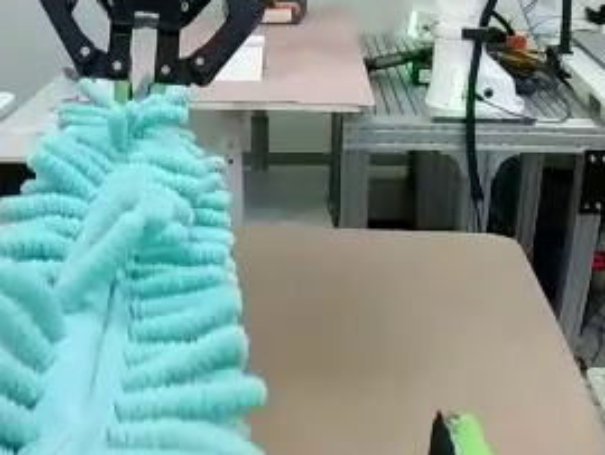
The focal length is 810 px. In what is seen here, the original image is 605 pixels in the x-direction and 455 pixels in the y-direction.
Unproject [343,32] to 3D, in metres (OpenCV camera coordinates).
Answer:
(0.124, -0.530, 2.189)

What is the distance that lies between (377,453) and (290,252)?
0.29 m

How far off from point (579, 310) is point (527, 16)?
3.433 feet

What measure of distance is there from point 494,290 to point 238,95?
984 millimetres

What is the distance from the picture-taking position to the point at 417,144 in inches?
66.65

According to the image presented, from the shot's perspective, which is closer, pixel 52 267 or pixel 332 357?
pixel 52 267

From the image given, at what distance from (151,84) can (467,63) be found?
1.38m

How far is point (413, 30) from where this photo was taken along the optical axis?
2.38m

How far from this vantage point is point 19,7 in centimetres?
312.3

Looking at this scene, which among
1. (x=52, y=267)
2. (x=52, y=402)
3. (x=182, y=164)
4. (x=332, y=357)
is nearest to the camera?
(x=52, y=402)

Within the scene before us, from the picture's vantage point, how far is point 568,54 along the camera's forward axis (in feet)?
6.79

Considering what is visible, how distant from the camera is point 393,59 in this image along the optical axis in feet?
6.89

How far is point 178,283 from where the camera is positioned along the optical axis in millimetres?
202

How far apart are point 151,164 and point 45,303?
0.348ft

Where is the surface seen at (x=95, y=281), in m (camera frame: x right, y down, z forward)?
(-0.048, 0.013, 0.187)

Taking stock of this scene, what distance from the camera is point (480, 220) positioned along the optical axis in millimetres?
1761

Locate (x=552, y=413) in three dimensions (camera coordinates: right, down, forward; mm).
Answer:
(182, 131, 556)

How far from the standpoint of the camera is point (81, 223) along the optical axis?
0.23 metres

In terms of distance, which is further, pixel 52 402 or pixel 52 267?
pixel 52 267

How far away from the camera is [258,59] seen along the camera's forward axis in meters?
1.75

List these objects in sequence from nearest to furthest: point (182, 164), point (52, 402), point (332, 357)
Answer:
point (52, 402) < point (182, 164) < point (332, 357)

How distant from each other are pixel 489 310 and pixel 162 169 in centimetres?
47.7
